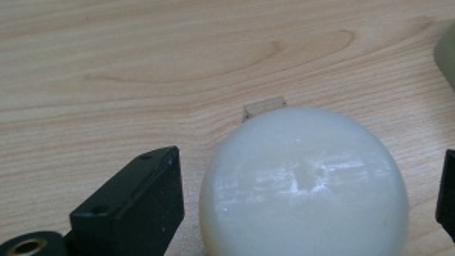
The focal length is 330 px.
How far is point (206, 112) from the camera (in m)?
0.155
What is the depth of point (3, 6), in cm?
18.3
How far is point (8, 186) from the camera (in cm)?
13.3
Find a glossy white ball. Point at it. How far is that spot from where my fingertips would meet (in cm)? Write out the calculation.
Where the fingertips would meet: at (305, 169), depth ≈ 11.4 cm
Glossy white ball: at (304, 207), depth ≈ 9.7 cm
Ahead = object depth - fingertip depth = 9.7 - 11.4 = -1.7 cm
Right of the fingertips ≈ -0.2 cm
Down from the fingertips ≈ 1.0 cm
Total distance = √(ahead² + right² + down²) = √((-1.7)² + (-0.2)² + 1.0²) = 2.0 cm
